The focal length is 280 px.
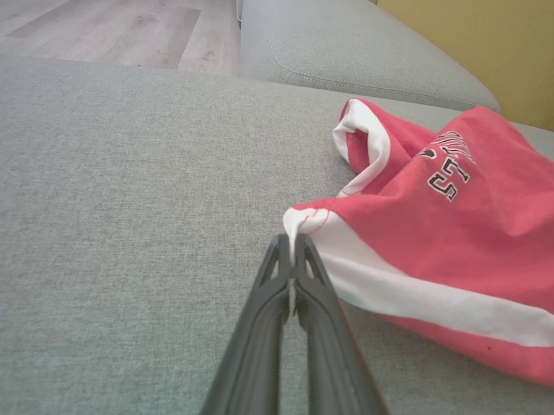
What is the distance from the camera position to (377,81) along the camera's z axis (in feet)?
1.745

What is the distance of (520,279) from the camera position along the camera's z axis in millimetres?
150

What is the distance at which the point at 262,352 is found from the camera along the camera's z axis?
0.200 ft

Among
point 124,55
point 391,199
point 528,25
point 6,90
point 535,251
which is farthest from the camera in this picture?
point 124,55

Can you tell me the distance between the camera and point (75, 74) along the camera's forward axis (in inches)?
11.05

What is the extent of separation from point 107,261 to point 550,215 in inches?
10.03

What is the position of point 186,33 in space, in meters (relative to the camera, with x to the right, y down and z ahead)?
(-0.482, -0.937, 1.553)

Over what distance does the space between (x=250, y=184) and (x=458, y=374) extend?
0.162 metres

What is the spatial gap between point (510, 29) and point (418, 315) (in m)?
0.871

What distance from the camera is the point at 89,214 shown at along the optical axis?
161 mm

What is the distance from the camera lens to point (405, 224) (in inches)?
5.25

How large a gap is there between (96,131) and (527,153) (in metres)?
0.310

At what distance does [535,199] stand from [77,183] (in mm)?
293

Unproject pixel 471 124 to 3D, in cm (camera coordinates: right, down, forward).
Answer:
(14.0, -6.0, 19.6)

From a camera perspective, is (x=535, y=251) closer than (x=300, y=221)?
No

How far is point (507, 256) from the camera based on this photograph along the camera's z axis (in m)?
0.155

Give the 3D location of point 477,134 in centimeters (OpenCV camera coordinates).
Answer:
(14.2, -5.2, 19.2)

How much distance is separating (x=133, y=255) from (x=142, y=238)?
11 mm

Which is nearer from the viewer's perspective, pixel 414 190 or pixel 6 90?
pixel 414 190

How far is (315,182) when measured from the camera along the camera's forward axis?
8.14 inches

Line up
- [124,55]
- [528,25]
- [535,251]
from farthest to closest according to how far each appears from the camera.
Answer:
1. [124,55]
2. [528,25]
3. [535,251]

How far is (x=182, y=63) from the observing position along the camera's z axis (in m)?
1.257

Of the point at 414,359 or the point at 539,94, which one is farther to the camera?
the point at 539,94
